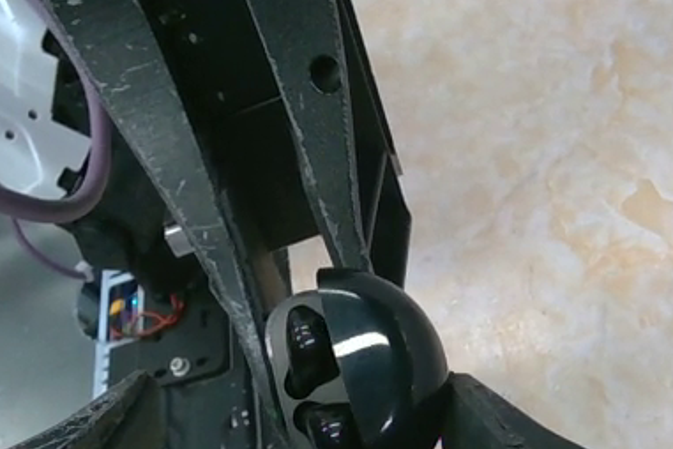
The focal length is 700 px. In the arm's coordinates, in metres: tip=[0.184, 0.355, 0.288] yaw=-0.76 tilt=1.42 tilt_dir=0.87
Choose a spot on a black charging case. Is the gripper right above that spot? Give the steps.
Black charging case: at (366, 349)
Where the gripper would land: (304, 386)
Gap right in the image ≈ 0.018 m
Gap up in the image ≈ 0.002 m
Image right, in the arm's axes = (cos(yaw), sin(yaw)) = (cos(-0.76), sin(-0.76)) = (0.725, -0.689)
Image up, in the arm's axes = (-sin(yaw), cos(yaw)) = (0.689, 0.725)
Move = gap right · image right + gap up · image up = 0.018 · (0.725, -0.689) + 0.002 · (0.689, 0.725) = (0.014, -0.011) m
Goal = tip + move = (0.184, 0.355) + (0.014, -0.011) = (0.198, 0.344) m
Length of the move = √(0.014² + (-0.011)²) = 0.018 m
Lined up (within 0.02 m)? 0.018 < 0.02, so yes
